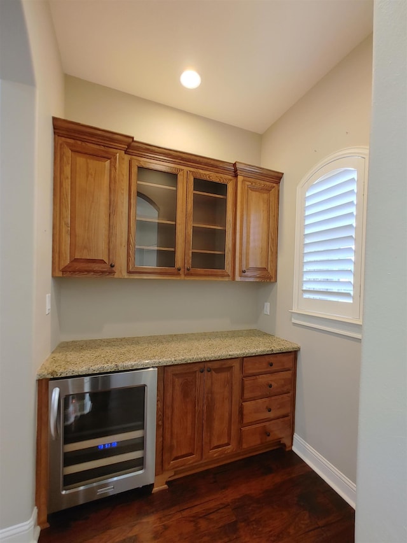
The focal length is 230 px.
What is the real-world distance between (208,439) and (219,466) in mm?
310

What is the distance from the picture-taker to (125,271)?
5.97 feet

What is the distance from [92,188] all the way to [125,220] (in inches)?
12.4

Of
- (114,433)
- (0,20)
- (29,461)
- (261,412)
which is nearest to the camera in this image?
(0,20)

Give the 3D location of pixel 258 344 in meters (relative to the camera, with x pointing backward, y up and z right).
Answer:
(-2.04, -0.63, 0.48)

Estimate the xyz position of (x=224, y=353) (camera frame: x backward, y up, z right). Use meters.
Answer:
(-1.77, -0.62, 0.16)

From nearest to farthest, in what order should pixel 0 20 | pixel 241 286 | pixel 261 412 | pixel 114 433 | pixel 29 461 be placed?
1. pixel 0 20
2. pixel 29 461
3. pixel 114 433
4. pixel 261 412
5. pixel 241 286

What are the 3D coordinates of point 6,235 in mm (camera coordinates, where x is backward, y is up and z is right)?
(-1241, 191, -1043)

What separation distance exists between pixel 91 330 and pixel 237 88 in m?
2.41

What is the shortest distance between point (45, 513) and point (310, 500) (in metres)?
1.65

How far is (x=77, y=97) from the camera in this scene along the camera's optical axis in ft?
6.42

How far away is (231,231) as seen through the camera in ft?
7.08

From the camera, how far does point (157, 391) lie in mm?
1592

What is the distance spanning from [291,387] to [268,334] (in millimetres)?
520

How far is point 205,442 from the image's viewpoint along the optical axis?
174 cm

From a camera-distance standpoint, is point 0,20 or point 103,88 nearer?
point 0,20

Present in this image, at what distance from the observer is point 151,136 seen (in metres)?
2.17

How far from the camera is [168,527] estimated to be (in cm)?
137

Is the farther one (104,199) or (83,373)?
(104,199)

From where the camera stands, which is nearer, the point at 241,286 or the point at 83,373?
the point at 83,373

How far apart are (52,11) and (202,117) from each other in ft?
4.24

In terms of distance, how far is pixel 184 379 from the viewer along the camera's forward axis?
5.48 ft

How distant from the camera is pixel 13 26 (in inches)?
43.1
